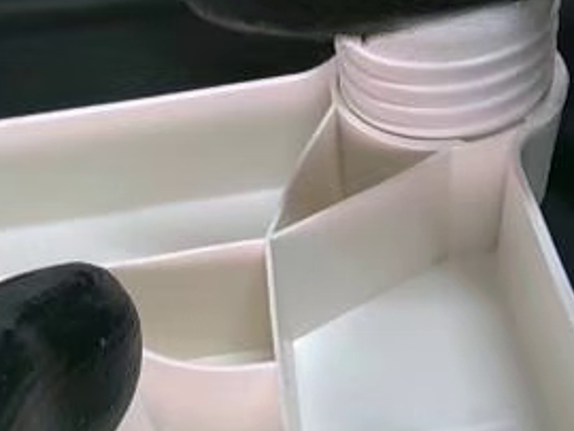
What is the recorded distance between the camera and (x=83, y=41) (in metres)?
0.33

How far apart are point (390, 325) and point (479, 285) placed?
2.4 cm

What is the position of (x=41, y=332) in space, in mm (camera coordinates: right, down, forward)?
(-23, 11, 81)

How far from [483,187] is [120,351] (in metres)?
0.13

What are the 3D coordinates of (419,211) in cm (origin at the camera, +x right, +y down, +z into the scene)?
(3.1, -0.1, 20.1)

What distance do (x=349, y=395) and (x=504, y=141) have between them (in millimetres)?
67

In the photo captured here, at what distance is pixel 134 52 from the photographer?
32.4 cm

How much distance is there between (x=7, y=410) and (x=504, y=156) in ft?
0.49

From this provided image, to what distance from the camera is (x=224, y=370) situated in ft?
0.55

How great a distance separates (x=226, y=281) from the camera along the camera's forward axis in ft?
0.62

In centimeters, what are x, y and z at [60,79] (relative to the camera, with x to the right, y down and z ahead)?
(-8.1, -4.9, 31.7)

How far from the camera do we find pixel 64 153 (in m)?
0.24

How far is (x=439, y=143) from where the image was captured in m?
0.20

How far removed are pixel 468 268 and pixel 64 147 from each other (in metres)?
0.11

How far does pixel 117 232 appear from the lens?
24.3 cm

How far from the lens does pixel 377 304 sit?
204mm

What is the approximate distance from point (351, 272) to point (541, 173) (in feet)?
0.19

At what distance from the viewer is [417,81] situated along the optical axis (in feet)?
0.63
